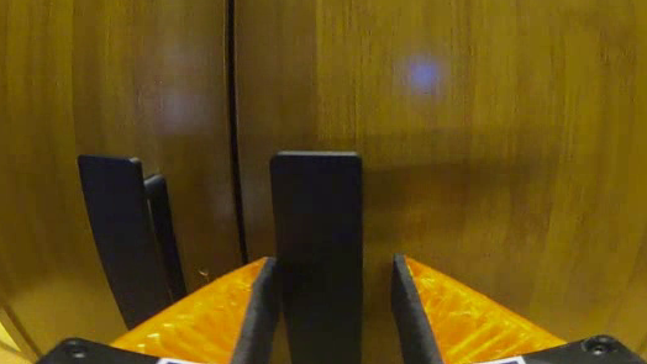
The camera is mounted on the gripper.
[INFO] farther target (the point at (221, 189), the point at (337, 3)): The point at (221, 189)
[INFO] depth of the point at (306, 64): 14.8 cm
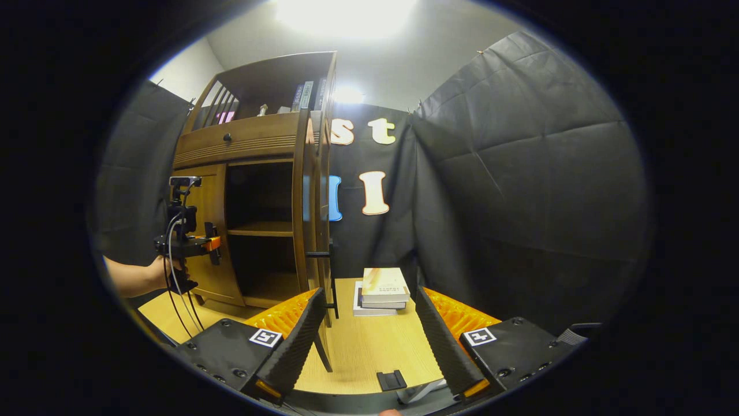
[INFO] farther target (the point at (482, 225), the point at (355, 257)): The point at (355, 257)
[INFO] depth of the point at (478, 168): 65.3 cm
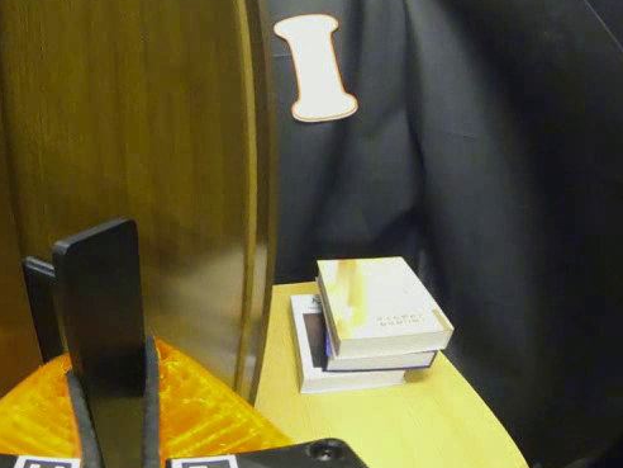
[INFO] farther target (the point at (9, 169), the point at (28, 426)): The point at (9, 169)
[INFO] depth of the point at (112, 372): 11.0 cm
